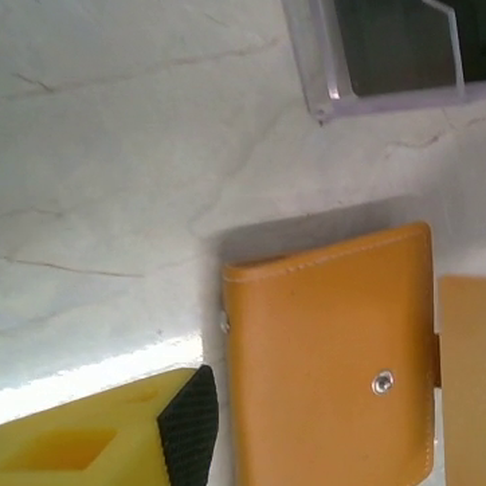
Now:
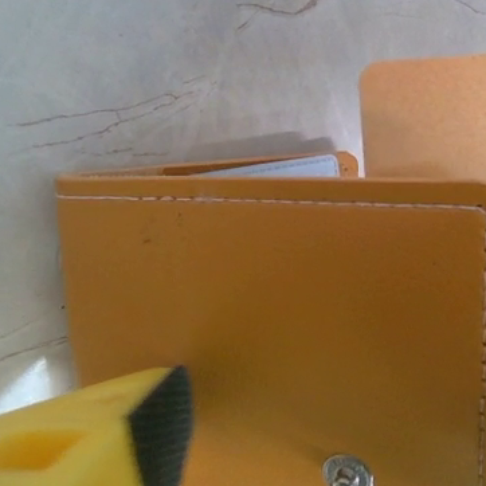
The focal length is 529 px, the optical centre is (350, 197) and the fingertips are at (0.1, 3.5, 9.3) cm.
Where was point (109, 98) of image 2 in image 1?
[305, 203]
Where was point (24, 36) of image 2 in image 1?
[267, 169]
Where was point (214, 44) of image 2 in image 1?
[368, 169]
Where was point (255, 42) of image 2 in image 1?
[394, 165]
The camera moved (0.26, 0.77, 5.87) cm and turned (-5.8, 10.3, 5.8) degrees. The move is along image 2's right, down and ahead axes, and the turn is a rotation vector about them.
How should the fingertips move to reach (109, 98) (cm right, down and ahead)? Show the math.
Same point in image 1: (305, 203)
Lens distortion: small
With the camera's turn undone = (305, 203) rotated by (5.8, -10.3, -5.8) degrees = (204, 158)
Disparity in x = 204 − 109 = 95 px
Pixels from centre = 204 − 350 = -146 px
Depth = (focal length × move right − pixels from centre × move ahead) ÷ disparity = (529 × 0.26 − (-146) × 5.87) ÷ 95 = (137.54 − (-857.02)) ÷ 95 = 994.56 ÷ 95 = 10.5 cm
Right of the camera = (x − centre x) × depth ÷ focal length = (109 − 350) × 10.5 ÷ 529 = -4.8 cm
Down from the camera = (y − centre y) × depth ÷ focal length = (98 − 197) × 10.5 ÷ 529 = -2.0 cm
Offset = (right, down, depth) − fingertips = (-4.8, -2.0, 10.5) − (0.1, 3.5, 9.3) = (-4.9, -5.5, 1.2) cm
Would closing now pinch that exact spot? no
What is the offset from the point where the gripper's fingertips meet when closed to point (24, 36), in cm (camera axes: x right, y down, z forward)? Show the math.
Same point in image 1: (267, 169)
Lens distortion: small
With the camera's turn undone = (267, 169) rotated by (5.8, -10.3, -5.8) degrees = (159, 126)
Disparity in x = 159 − 24 = 135 px
Pixels from centre = 159 − 350 = -191 px
Depth = (focal length × move right − pixels from centre × move ahead) ÷ disparity = (529 × 0.26 − (-191) × 5.87) ÷ 135 = (137.54 − (-1121.17)) ÷ 135 = 1258.71 ÷ 135 = 9.3 cm
Right of the camera = (x − centre x) × depth ÷ focal length = (24 − 350) × 9.3 ÷ 529 = -5.7 cm
Down from the camera = (y − centre y) × depth ÷ focal length = (36 − 197) × 9.3 ÷ 529 = -2.8 cm
Offset = (right, down, depth) − fingertips = (-5.7, -2.8, 9.3) − (0.1, 3.5, 9.3) = (-5.8, -6.3, 0.0) cm
Would closing now pinch that exact spot? no
